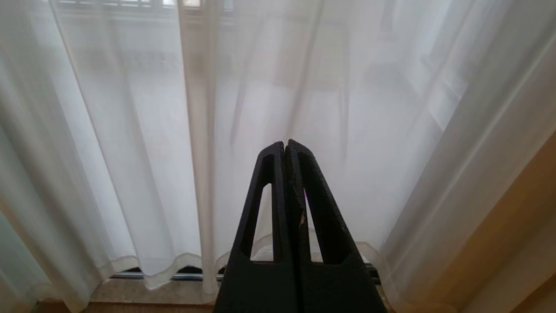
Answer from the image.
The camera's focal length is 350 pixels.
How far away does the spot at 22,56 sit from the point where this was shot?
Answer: about 552 mm
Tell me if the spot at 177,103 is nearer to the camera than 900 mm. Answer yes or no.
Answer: yes
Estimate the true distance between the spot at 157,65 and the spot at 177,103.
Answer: about 81 mm
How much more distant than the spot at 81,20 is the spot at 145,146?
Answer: about 197 mm
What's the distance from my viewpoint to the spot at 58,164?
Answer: about 700 mm
